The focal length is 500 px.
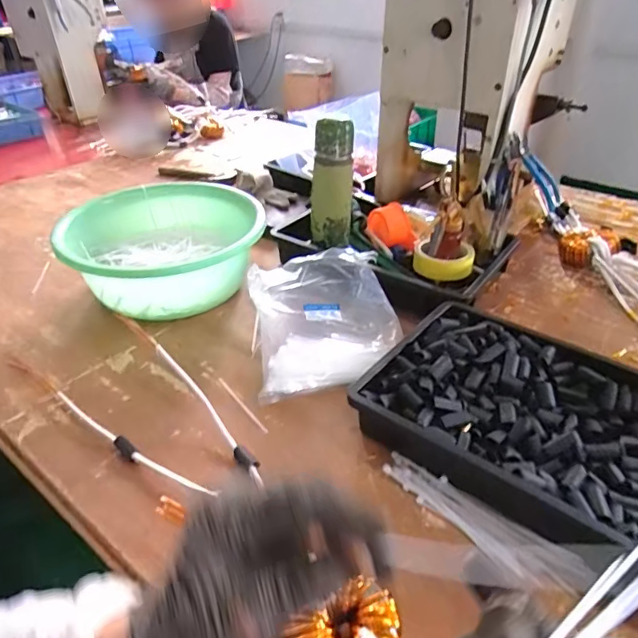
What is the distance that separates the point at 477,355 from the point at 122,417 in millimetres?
436

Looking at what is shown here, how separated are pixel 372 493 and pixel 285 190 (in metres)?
0.742

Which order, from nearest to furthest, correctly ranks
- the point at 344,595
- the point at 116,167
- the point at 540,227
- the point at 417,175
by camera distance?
1. the point at 344,595
2. the point at 540,227
3. the point at 417,175
4. the point at 116,167

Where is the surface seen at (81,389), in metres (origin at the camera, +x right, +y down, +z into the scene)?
(-0.306, 0.091, 0.648)

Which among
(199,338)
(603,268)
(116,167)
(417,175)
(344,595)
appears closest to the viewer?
(344,595)

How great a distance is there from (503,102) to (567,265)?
30.1 cm

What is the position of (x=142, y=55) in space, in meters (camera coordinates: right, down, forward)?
(-0.791, -1.178, 2.250)

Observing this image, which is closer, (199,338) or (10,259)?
(199,338)

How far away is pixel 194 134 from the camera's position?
1483 millimetres

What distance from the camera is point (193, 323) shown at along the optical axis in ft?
2.554

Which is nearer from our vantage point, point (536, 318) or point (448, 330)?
point (448, 330)

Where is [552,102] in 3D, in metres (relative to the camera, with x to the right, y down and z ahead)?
(0.440, -0.408, 0.947)

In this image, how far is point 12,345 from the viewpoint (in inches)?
27.69

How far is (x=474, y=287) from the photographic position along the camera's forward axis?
2.441 feet

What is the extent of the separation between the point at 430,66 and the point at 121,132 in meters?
1.013

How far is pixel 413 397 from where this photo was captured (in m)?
0.548

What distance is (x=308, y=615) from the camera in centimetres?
37.5

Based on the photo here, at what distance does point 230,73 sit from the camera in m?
1.923

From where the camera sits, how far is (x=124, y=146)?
1527 millimetres

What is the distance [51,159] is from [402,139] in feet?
3.406

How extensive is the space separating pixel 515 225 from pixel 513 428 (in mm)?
604

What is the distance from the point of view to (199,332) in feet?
2.490

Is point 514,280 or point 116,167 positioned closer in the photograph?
point 514,280
